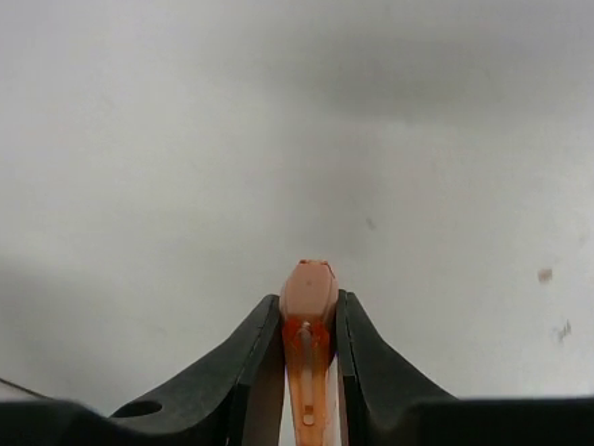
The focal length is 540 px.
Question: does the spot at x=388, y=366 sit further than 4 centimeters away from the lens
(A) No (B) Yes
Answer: (B) Yes

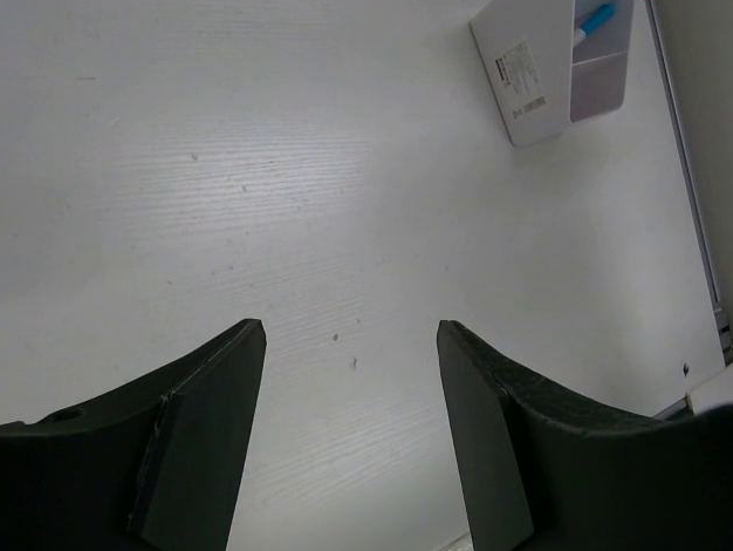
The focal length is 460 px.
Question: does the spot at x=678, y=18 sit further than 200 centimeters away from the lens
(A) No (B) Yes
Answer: (A) No

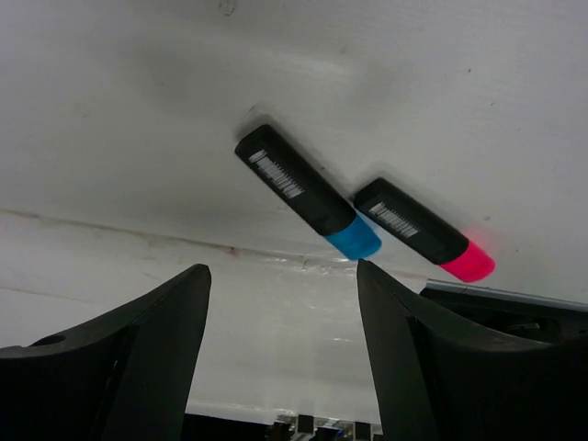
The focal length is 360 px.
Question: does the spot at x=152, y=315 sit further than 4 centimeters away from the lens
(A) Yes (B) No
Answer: (A) Yes

